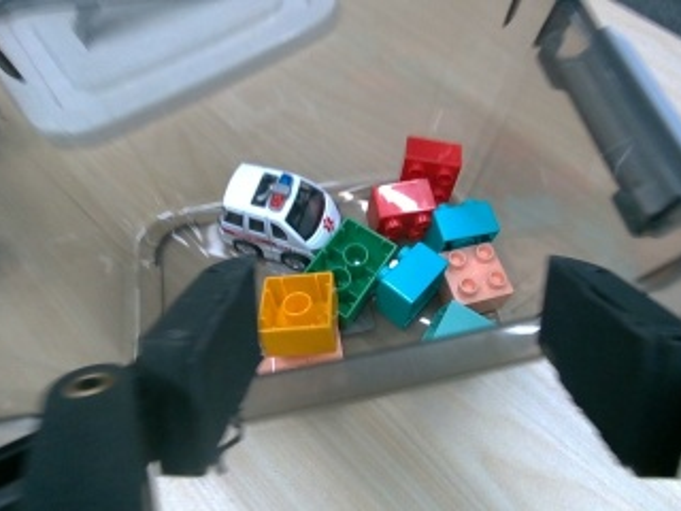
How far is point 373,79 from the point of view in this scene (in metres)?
0.33

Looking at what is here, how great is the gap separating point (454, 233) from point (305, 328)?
9.3cm

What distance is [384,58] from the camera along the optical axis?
34.1 centimetres

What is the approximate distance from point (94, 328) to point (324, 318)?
131 mm

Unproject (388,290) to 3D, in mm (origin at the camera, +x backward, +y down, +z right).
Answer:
(-223, 17, 24)

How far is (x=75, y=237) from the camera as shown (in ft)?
0.90

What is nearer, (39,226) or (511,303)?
(511,303)

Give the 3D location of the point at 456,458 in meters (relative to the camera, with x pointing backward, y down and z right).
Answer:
(-0.221, 0.098, 0.056)

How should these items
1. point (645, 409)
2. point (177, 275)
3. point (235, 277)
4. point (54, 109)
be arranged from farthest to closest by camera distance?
point (54, 109), point (177, 275), point (235, 277), point (645, 409)

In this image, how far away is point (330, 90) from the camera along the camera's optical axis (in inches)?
12.81

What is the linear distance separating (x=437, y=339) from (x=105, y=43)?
0.34m

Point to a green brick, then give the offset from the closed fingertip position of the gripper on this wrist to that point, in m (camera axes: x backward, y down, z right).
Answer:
(356, 260), offset (-0.131, -0.004, -0.005)

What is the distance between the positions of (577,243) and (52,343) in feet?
0.86

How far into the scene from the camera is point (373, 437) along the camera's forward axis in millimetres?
226

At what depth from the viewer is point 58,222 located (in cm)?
27.9

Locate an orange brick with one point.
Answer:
[299,311]

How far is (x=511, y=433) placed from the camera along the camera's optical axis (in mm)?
226

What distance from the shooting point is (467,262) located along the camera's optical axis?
0.24 m

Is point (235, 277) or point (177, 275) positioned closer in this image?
point (235, 277)

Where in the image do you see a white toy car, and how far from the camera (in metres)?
(277,213), 0.232 metres
